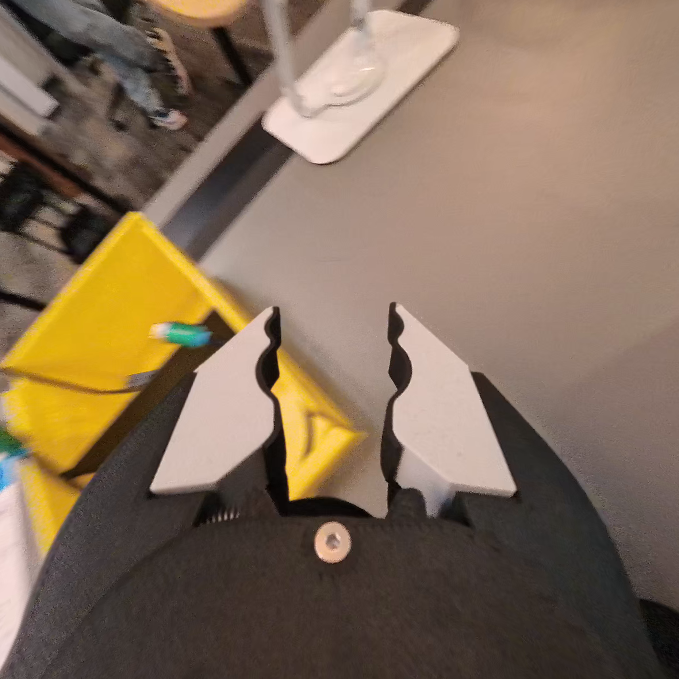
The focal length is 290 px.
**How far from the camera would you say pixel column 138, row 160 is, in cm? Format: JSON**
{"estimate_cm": 188.9}

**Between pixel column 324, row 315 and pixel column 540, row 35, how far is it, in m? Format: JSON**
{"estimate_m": 0.370}

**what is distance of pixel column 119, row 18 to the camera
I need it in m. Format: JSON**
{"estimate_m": 1.603}

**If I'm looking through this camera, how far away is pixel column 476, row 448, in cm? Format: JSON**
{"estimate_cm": 6.9}

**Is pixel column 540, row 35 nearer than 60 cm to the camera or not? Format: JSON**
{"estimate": true}

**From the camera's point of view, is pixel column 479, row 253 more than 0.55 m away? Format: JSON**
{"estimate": false}

